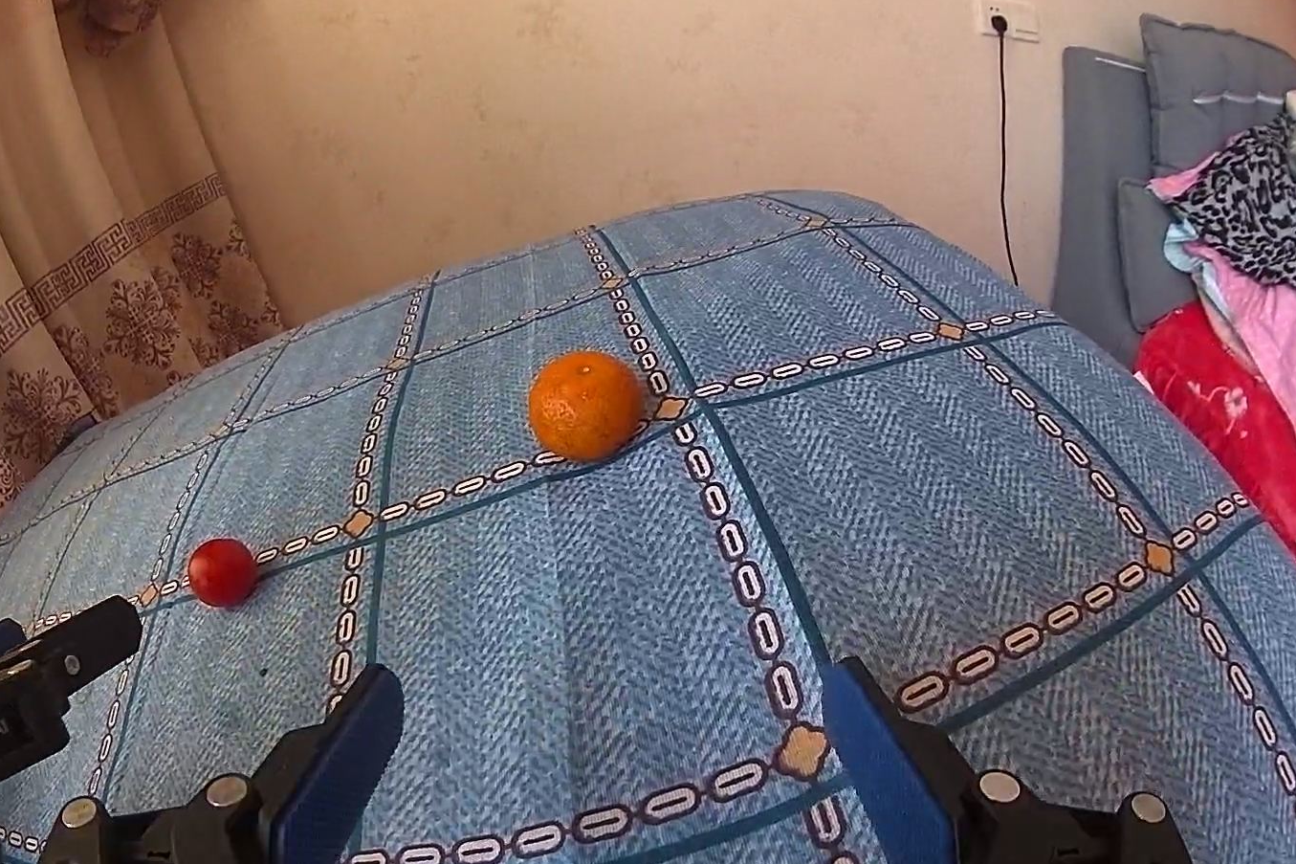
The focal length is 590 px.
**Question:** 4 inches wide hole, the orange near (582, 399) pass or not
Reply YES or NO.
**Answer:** YES.

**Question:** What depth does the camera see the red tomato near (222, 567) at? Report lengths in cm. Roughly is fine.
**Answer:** 19 centimetres.

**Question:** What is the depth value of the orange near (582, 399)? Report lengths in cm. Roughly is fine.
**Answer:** 19 centimetres.

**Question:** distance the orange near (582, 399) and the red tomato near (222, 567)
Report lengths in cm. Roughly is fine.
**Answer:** 15 centimetres.

